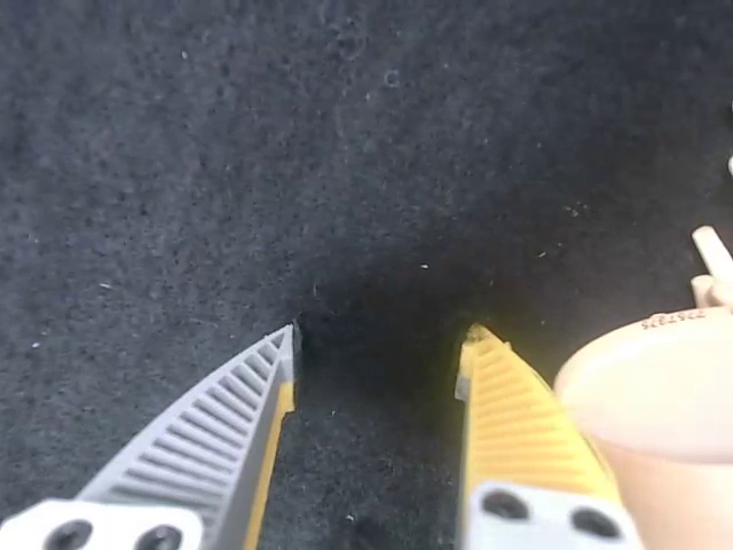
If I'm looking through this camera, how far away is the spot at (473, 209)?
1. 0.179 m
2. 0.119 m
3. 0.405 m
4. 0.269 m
2
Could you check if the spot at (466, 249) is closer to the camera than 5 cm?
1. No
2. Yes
1
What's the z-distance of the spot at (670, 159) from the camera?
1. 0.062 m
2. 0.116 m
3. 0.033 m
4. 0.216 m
2
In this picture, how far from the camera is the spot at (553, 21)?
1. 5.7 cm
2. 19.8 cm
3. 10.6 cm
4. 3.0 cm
3
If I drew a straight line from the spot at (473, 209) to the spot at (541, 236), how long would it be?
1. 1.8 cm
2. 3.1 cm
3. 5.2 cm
1
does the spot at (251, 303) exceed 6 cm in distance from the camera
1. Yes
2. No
1
